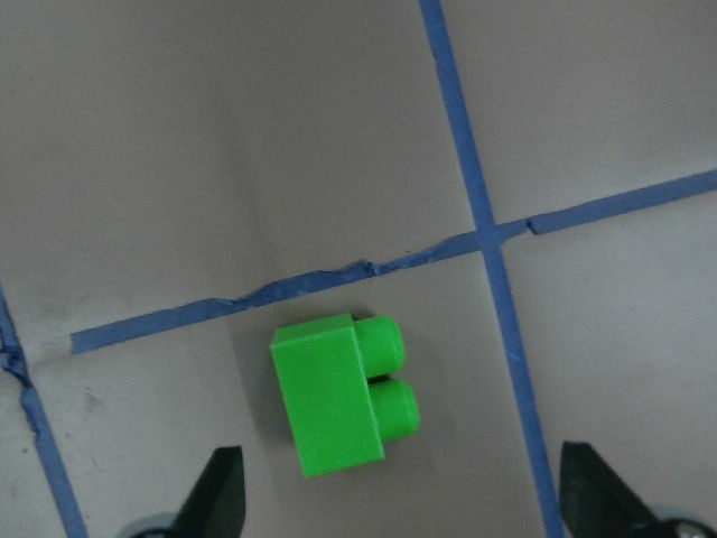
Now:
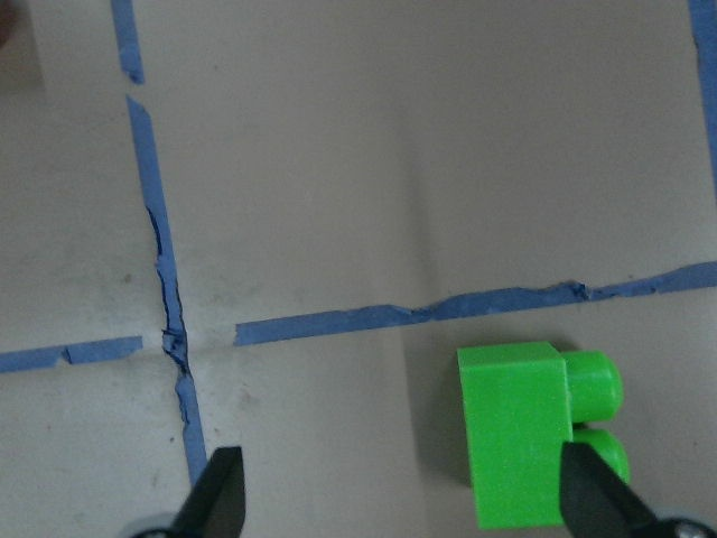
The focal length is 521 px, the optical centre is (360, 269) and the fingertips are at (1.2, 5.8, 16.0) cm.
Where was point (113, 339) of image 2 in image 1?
out of view
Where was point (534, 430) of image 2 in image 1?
[336, 388]
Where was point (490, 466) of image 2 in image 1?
[306, 423]
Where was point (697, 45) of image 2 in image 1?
[435, 56]
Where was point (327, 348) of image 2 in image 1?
[161, 344]
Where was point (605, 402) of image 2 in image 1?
[390, 357]
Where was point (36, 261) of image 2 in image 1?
out of view
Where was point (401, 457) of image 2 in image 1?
[242, 430]
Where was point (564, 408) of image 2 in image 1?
[357, 367]
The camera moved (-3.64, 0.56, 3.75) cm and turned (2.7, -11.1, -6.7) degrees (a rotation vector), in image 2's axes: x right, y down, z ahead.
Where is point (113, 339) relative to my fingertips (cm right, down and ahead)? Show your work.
Match in image 1: out of view, so can't triangulate
Depth by eye ≈ 24.7 cm
Right of the camera = (x - centre x) · depth / focal length = (113 - 360) · 24.7 / 521 = -11.7 cm
Down from the camera = (y - centre y) · depth / focal length = (339 - 269) · 24.7 / 521 = 3.3 cm
From the fingertips = (right, down, depth) - fingertips = (-11.7, 3.3, 24.7) - (1.2, 5.8, 16.0) = (-12.9, -2.5, 8.7) cm
Would the fingertips close on that exact spot? no
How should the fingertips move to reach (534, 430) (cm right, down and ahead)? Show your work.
Match in image 1: (336, 388)
Lens distortion: small
Without the rotation = (336, 388) rotated by (-2.7, 11.1, 6.7) degrees = (422, 417)
Disparity in x = 422 - 534 = -112 px
Pixels from centre = 422 - 360 = 62 px
Depth = (focal length · move right - pixels from centre · move ahead) / disparity = (521 · (-3.64) - 62 · 3.75) / (-112) = (-1896.44 - 232.5) / (-112) = -2128.94 / (-112) = 19.0 cm
Right of the camera = (x - centre x) · depth / focal length = (534 - 360) · 19.0 / 521 = 6.3 cm
Down from the camera = (y - centre y) · depth / focal length = (430 - 269) · 19.0 / 521 = 5.9 cm
From the fingertips = (right, down, depth) - fingertips = (6.3, 5.9, 19.0) - (1.2, 5.8, 16.0) = (5.1, 0.1, 3.0) cm
Would the fingertips close on that exact spot? no
